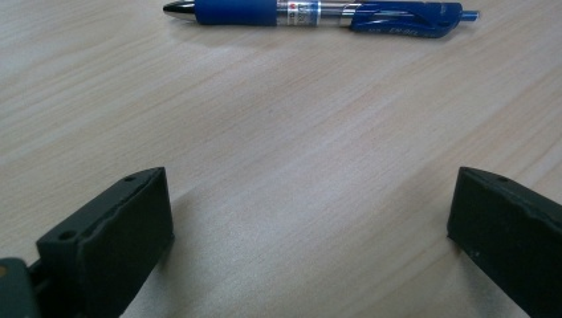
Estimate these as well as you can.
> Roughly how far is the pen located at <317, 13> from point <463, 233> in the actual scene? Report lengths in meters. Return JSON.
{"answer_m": 0.111}
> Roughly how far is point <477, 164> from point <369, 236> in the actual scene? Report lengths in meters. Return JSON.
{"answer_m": 0.054}
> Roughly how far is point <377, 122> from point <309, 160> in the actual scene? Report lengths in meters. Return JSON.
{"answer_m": 0.034}
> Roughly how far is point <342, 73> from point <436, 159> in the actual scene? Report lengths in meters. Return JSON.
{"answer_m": 0.055}
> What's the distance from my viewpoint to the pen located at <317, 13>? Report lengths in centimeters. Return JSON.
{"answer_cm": 13.6}
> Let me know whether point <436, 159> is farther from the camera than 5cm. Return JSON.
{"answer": true}
